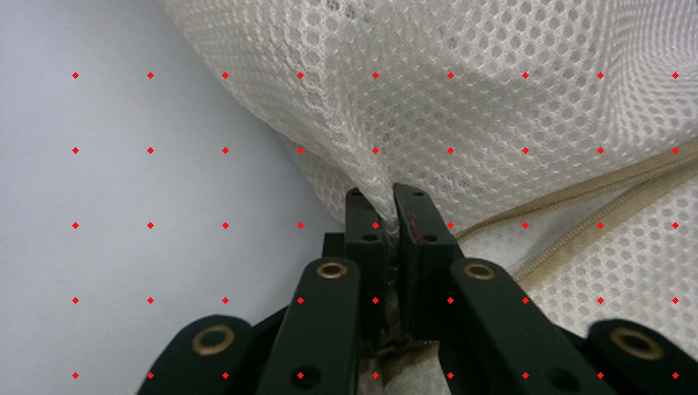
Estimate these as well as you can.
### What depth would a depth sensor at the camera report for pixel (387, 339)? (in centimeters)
About 8.7 centimeters.

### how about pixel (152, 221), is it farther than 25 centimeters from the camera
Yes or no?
No.

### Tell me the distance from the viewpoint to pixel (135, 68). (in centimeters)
About 16.2 centimeters.

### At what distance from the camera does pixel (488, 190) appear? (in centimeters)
About 12.2 centimeters.

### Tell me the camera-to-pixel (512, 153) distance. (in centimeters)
About 12.3 centimeters.

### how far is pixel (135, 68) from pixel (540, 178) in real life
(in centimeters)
About 17.7 centimeters.

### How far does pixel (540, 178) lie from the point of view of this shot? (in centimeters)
About 12.6 centimeters.

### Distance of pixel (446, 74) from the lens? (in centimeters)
About 10.9 centimeters.

